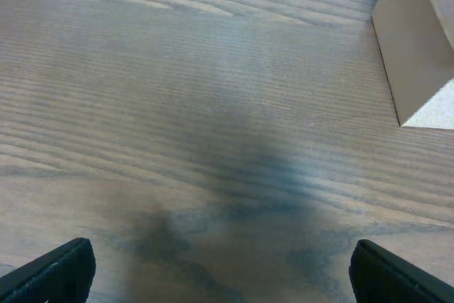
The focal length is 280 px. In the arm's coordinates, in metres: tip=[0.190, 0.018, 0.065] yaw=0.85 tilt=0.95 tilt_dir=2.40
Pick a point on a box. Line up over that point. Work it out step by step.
Box: at (435, 33)
Spot straight below the gripper: (215, 275)
Error right in the picture ≈ 0.140 m
Error up in the picture ≈ 0.140 m
Picture right, in the arm's axes = (cos(yaw), sin(yaw)) = (cos(0.85), sin(0.85)) = (0.660, 0.751)
Picture up, in the arm's axes = (-sin(yaw), cos(yaw)) = (-0.751, 0.660)
Move = error right · picture right + error up · picture up = 0.140 · (0.660, 0.751) + 0.140 · (-0.751, 0.660) = (-0.013, 0.198) m
New position = tip + move = (0.190, 0.018) + (-0.013, 0.198) = (0.177, 0.216) m
Length of the move = √((-0.013)² + 0.198²) = 0.198 m
Lined up already (within 0.02 m)? 0.198 ≥ 0.02, so no
